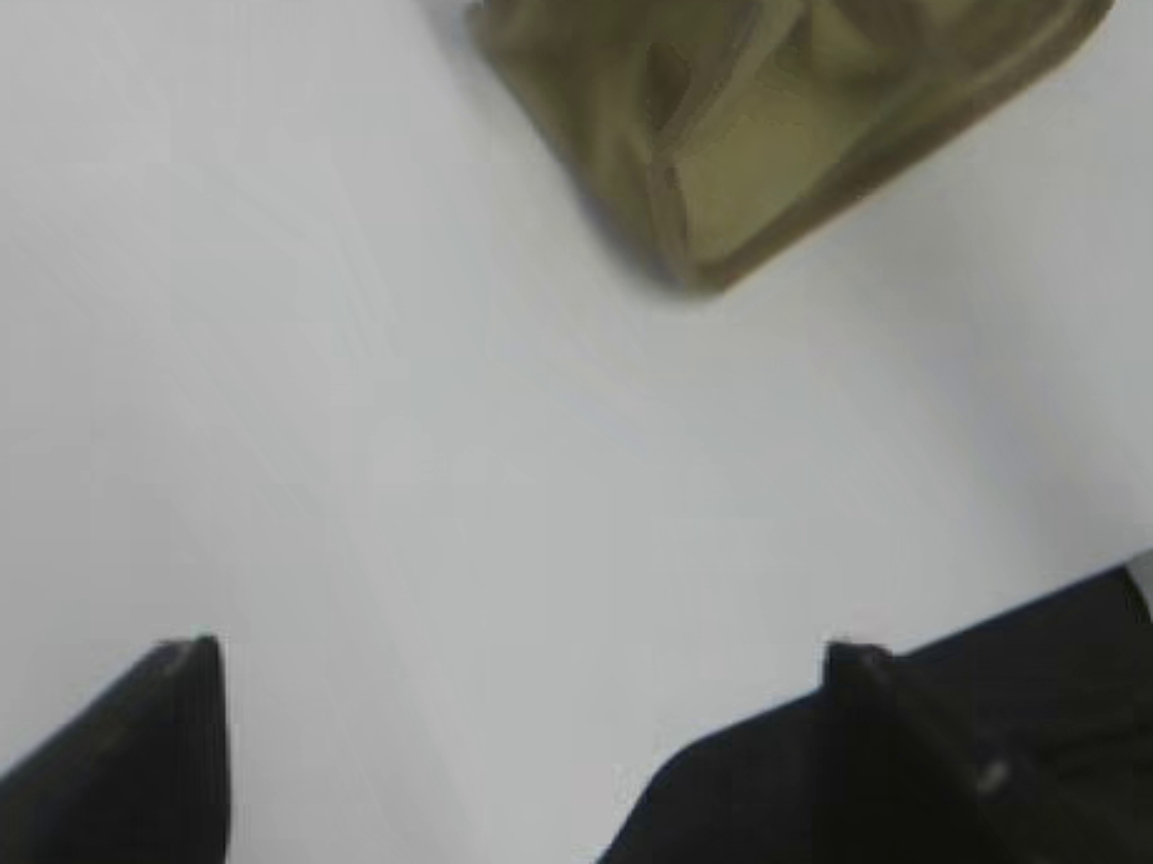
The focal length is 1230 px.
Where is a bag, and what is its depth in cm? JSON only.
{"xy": [818, 43], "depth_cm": 43.9}
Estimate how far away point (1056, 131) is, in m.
0.49
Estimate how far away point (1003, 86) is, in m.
0.48
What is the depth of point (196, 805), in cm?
10.9
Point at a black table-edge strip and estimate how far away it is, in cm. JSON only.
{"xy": [1056, 624], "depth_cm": 43.0}
